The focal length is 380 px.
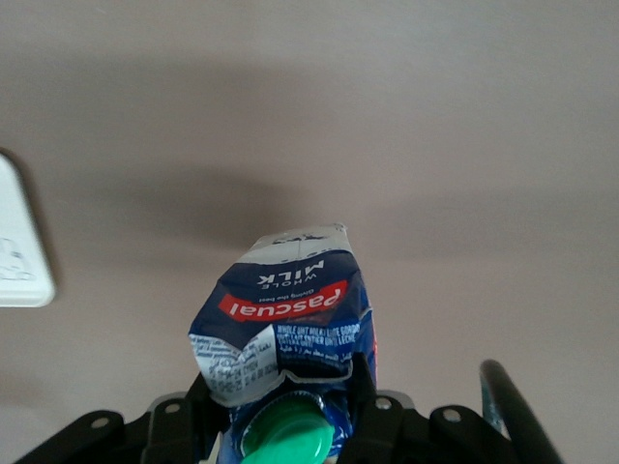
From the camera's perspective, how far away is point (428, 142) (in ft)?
1.383

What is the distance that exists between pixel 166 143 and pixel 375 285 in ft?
1.032

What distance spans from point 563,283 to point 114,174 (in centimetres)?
59.2

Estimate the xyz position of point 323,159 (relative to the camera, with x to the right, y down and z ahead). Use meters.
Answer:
(0.013, -0.086, 0.430)

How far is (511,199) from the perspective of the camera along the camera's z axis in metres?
0.450

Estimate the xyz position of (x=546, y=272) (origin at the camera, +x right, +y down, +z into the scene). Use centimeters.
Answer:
(31.2, 5.1, 49.3)

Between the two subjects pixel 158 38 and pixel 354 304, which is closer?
pixel 354 304

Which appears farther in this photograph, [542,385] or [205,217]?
[542,385]

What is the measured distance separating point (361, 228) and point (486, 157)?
16.7 cm

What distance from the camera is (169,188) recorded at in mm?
446

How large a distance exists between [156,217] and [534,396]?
0.631 metres

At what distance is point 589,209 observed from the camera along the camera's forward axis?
0.455m

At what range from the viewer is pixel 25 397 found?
1.965 feet

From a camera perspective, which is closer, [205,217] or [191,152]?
[191,152]

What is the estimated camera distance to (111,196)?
45.0 centimetres

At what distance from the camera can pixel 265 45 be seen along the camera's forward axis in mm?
380

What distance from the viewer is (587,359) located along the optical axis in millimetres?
559

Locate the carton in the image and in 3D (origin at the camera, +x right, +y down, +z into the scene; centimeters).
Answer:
[286,304], at (-0.9, 2.5, 13.5)
